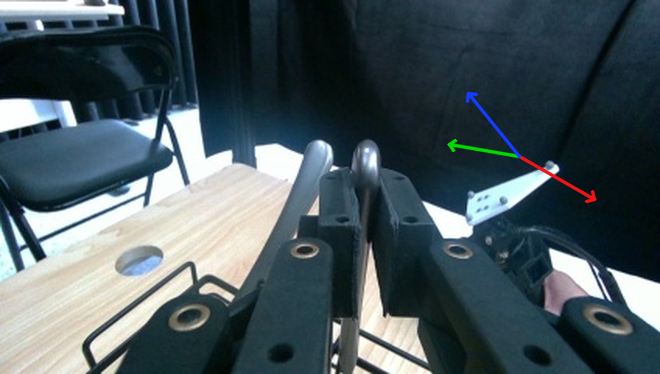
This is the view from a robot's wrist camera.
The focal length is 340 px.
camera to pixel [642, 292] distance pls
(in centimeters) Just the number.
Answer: 103.7
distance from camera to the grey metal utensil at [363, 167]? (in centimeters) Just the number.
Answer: 9.7
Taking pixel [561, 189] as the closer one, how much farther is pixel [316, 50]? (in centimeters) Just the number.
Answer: 26.2
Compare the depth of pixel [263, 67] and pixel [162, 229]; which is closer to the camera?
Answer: pixel [162, 229]
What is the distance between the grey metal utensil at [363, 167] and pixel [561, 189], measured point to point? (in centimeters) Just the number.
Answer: 118.1
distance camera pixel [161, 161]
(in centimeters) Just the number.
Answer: 95.3
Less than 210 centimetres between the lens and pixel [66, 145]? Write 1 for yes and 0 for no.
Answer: 1
